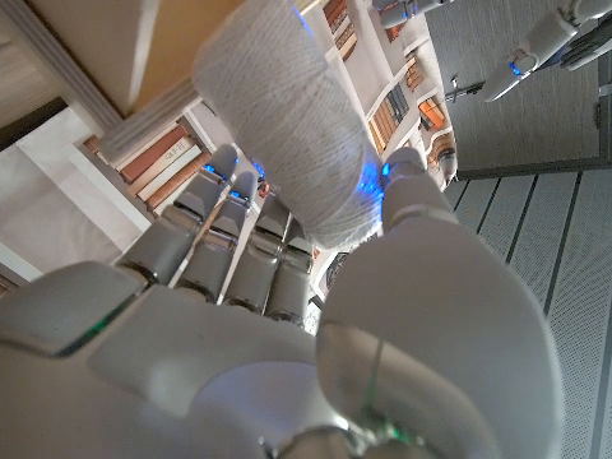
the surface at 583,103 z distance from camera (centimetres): 160.0
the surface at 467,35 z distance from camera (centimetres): 170.2
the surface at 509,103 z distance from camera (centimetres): 179.4
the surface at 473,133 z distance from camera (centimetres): 202.4
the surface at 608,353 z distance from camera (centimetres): 113.4
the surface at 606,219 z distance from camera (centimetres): 150.7
